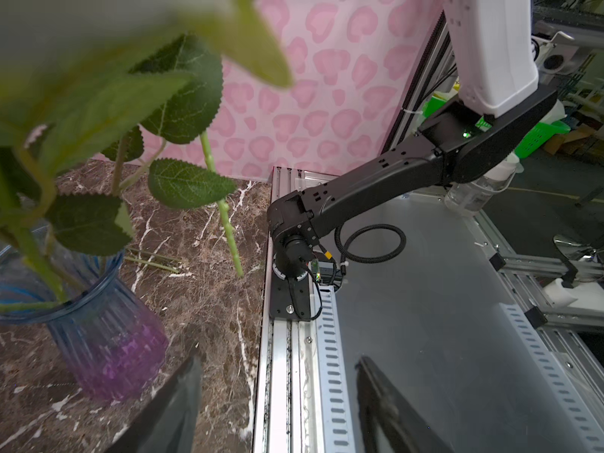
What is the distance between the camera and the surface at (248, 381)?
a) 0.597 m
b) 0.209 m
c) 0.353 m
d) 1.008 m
c
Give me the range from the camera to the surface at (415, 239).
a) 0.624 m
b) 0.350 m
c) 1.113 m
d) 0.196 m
a
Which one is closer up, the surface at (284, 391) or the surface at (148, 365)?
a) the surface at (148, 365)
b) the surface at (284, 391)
a
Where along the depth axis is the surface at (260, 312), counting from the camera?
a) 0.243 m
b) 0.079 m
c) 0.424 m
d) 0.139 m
c
